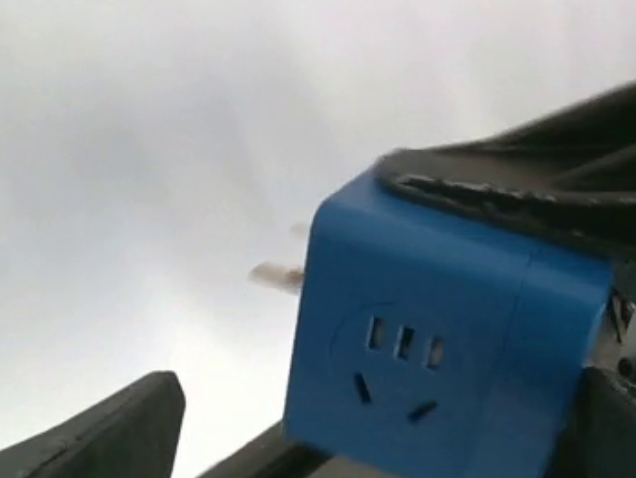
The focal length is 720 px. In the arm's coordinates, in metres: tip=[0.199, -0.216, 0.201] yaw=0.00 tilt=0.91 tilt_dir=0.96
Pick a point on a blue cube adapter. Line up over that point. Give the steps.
Blue cube adapter: pixel (447, 327)
Going straight down, the gripper lands at: (374, 369)
Gap right in the picture ≈ 0.004 m
Gap up in the picture ≈ 0.012 m
Picture right, in the arm's axes = (cos(yaw), sin(yaw)) = (cos(0.00), sin(0.00)) = (1.000, 0.000)
Picture up, in the arm's axes = (-sin(yaw), cos(yaw)) = (0.000, 1.000)
Move = gap right × picture right + gap up × picture up = 0.004 × (1.000, 0.000) + 0.012 × (0.000, 1.000) = (0.004, 0.012) m
Target = tip + move = (0.199, -0.216) + (0.004, 0.012) = (0.203, -0.204) m
Length of the move = √(0.004² + 0.012²) = 0.013 m
Lined up already (within 0.02 m)? 0.013 < 0.02, so yes
